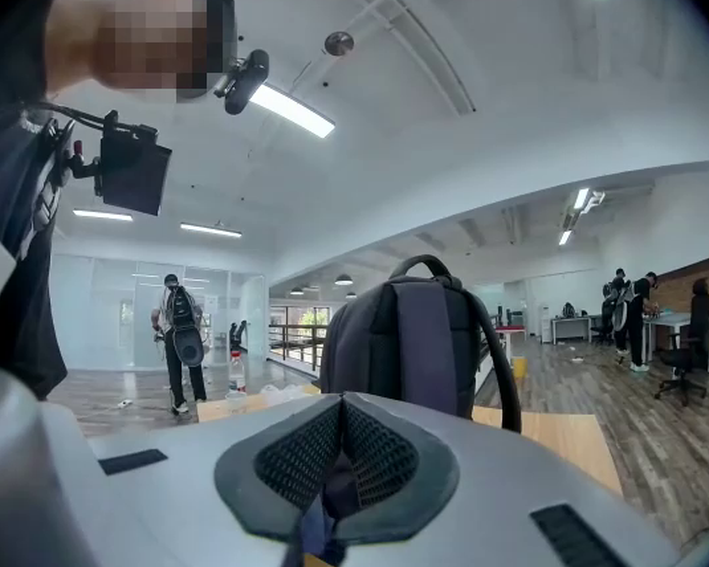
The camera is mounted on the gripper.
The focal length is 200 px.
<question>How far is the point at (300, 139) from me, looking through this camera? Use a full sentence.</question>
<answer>In this image, the depth of the point at (300, 139) is roughly 2552 millimeters.</answer>
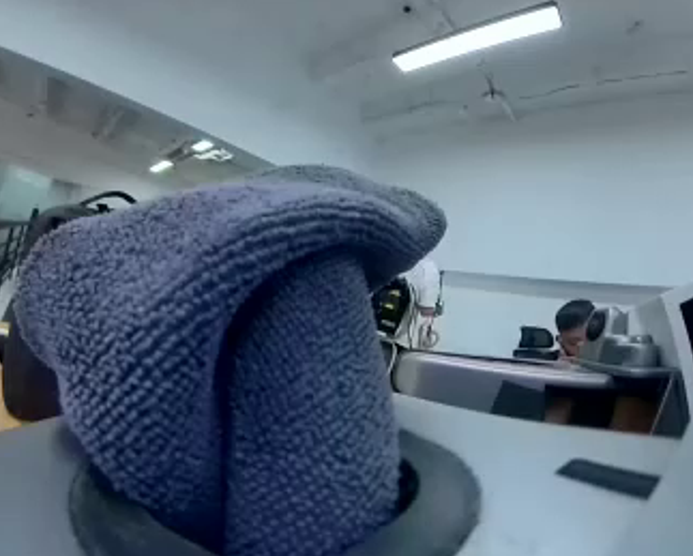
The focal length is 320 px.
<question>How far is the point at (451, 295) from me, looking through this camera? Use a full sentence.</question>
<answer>In this image, the depth of the point at (451, 295) is roughly 3438 millimeters.</answer>
